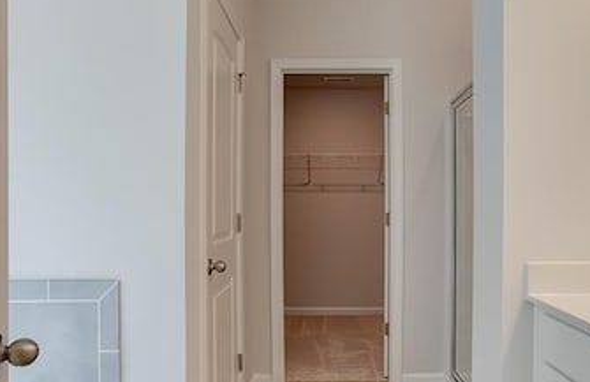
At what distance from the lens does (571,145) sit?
1.57 metres

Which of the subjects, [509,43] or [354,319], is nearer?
[509,43]

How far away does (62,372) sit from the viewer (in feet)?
5.36

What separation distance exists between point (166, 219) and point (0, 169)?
831 millimetres

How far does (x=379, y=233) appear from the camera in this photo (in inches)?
212

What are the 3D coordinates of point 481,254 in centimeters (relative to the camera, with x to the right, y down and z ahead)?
(69, 23, 180)

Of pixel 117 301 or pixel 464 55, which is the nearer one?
pixel 117 301

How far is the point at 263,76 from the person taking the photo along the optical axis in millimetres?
3151

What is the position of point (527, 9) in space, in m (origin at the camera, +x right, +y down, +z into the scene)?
(0.74, -0.58, 1.59)

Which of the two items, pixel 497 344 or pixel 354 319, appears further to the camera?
pixel 354 319

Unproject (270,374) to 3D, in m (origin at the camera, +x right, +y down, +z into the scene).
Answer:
(-0.14, 1.13, 3.10)

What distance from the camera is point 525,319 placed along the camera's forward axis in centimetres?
155

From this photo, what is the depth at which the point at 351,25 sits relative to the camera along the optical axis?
10.3 feet

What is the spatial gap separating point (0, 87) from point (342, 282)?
4825mm

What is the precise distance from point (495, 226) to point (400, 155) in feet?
4.81

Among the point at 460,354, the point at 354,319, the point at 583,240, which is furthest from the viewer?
the point at 354,319

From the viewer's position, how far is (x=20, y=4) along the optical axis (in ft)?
5.49

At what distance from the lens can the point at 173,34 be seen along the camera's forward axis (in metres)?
1.65

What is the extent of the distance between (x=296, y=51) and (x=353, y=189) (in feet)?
8.15

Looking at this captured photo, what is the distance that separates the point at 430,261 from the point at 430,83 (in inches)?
43.2

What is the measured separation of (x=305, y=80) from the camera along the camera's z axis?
518cm

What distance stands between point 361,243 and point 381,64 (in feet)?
8.81

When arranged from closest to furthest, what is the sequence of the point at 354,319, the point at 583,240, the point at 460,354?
the point at 583,240 → the point at 460,354 → the point at 354,319
